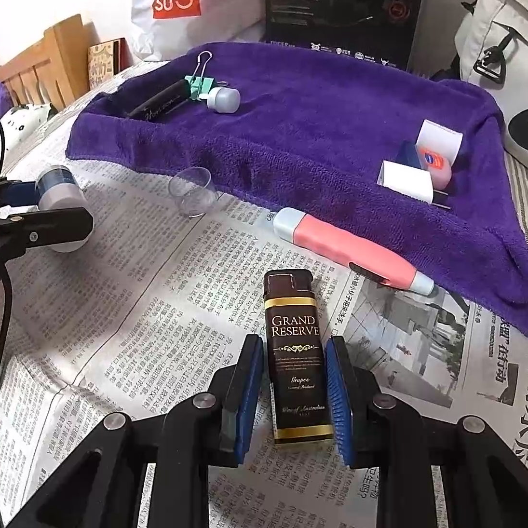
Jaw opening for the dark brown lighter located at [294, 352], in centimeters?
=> 2.3 centimeters
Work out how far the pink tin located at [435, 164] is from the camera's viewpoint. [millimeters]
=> 168 millimeters
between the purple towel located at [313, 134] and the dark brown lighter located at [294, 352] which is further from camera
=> The purple towel
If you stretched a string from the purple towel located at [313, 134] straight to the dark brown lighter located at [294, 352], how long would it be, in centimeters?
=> 16.7 centimeters
